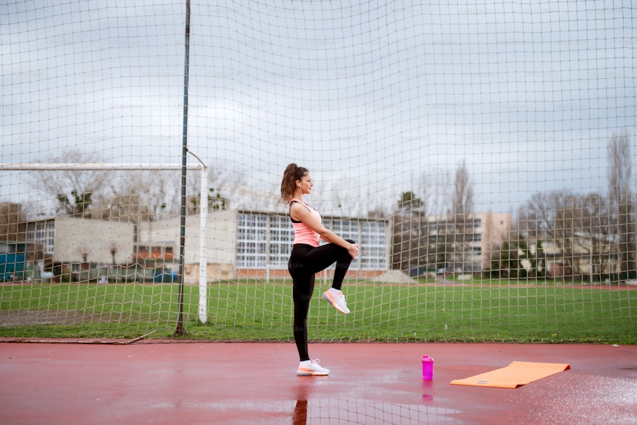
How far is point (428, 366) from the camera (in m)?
4.672
